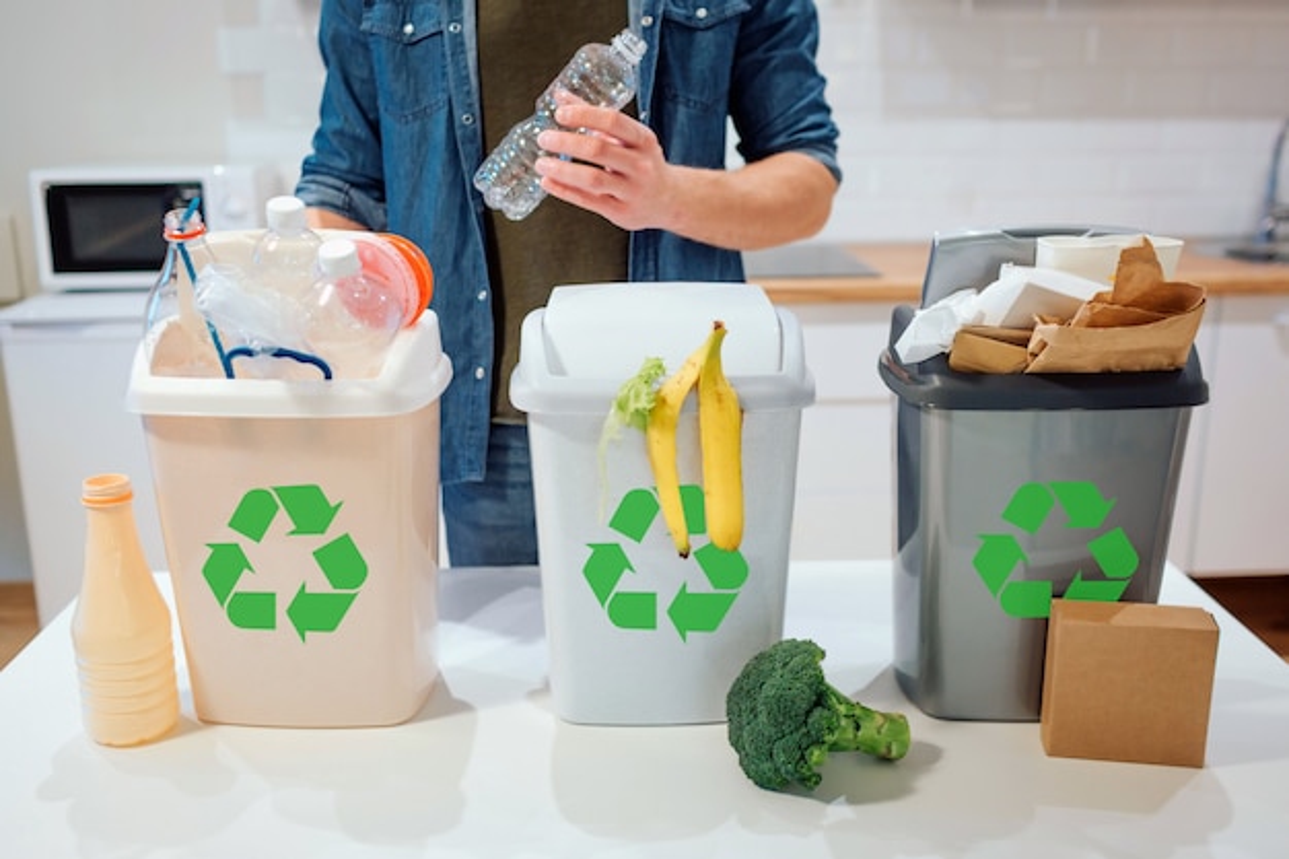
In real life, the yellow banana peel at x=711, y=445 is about seventeen centimetres long.
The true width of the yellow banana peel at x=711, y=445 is seven centimetres.
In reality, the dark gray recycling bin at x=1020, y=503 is twenty-one centimetres wide.
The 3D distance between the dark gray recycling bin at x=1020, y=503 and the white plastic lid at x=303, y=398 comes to fifty-four centimetres.
